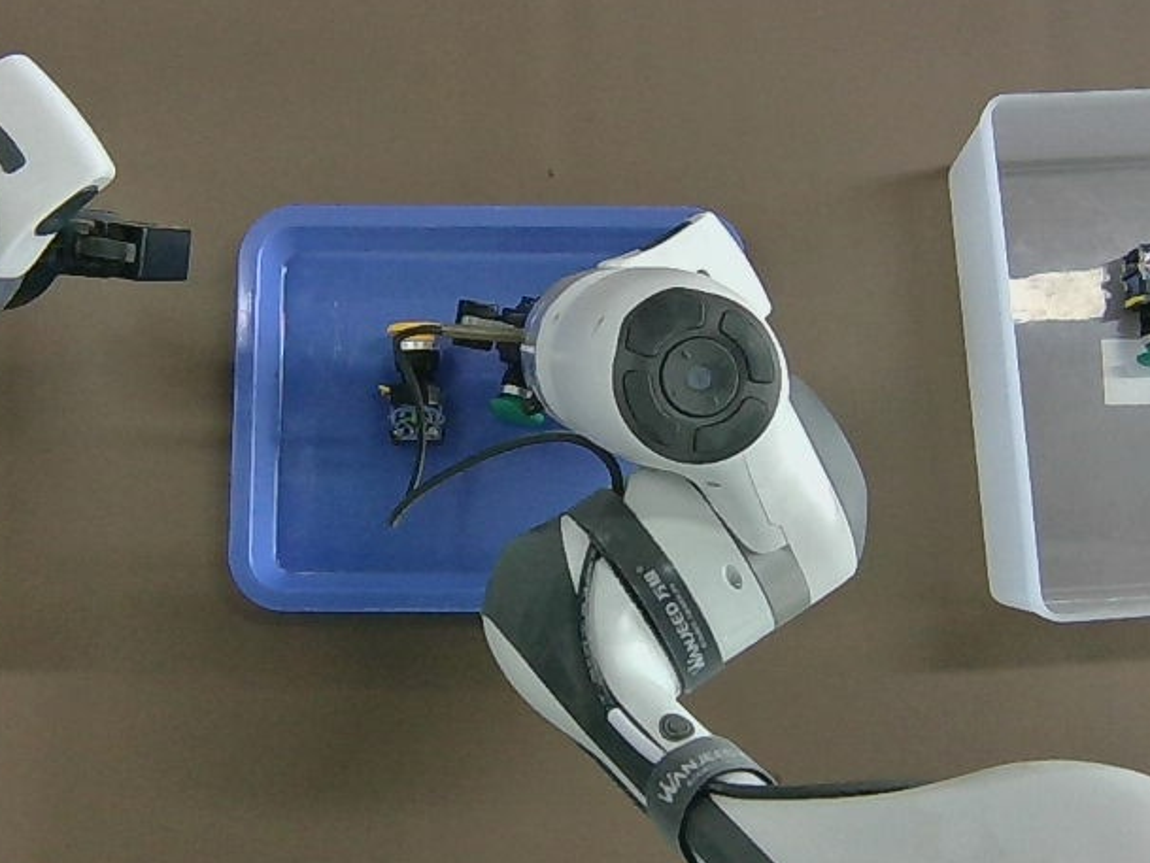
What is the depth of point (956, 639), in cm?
86.3
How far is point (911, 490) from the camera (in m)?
0.88
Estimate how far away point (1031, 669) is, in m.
0.86
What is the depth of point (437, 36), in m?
0.92
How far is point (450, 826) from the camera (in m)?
0.85
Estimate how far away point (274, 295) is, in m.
0.88
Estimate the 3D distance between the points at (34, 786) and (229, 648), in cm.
15.2
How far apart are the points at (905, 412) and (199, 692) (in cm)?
51.1
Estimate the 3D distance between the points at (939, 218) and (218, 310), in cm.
50.2
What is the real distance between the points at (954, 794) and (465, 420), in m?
0.49
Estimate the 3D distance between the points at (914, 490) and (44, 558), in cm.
58.6
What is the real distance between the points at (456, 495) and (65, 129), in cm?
38.7
